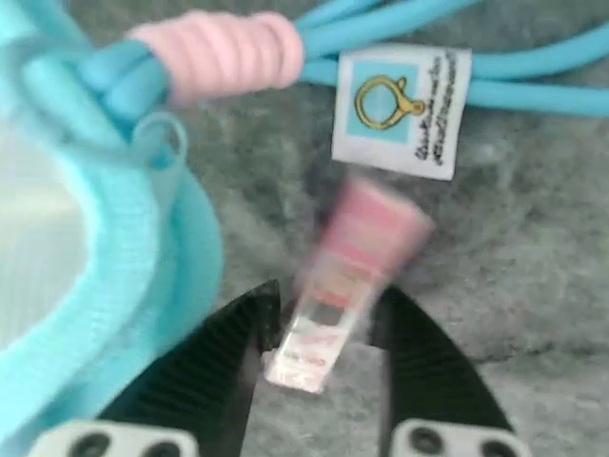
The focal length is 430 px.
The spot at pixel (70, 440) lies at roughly 3 in from the camera.
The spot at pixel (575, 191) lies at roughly 5 in from the camera.
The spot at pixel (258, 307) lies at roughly 5 in from the camera.
